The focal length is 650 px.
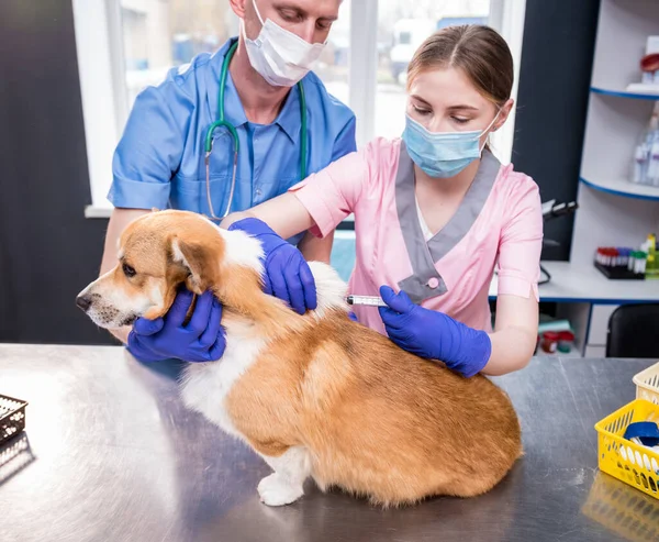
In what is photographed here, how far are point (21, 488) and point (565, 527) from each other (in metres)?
1.07

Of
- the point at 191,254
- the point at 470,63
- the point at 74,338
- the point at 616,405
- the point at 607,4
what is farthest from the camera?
the point at 74,338

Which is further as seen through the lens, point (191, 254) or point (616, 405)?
point (616, 405)

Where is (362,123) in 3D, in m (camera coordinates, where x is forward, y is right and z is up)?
(3.77, 0.19, 0.85)

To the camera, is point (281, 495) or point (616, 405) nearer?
point (281, 495)

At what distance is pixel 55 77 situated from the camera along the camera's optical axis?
3.40 m

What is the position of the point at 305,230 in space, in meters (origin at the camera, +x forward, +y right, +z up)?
(1.74, -0.06, 0.11)

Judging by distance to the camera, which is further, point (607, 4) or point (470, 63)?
point (607, 4)

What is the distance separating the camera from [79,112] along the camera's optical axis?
11.3 ft

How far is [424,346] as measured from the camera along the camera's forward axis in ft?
4.23

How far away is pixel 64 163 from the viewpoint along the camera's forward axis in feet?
11.6

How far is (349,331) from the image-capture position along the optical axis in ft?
4.33

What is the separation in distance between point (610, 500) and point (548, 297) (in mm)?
1769

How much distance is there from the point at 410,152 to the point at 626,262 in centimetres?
220

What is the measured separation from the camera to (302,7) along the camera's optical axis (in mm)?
1500

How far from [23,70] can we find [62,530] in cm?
288

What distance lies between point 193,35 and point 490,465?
308 centimetres

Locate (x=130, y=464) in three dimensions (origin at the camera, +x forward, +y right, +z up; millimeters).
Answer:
(1384, -425, -412)

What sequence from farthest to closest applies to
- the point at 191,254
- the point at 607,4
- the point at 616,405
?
the point at 607,4 > the point at 616,405 > the point at 191,254

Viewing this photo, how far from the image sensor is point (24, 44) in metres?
3.36

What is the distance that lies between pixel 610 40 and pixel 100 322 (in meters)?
2.88

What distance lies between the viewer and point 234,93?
173 cm

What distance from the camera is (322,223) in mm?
1618
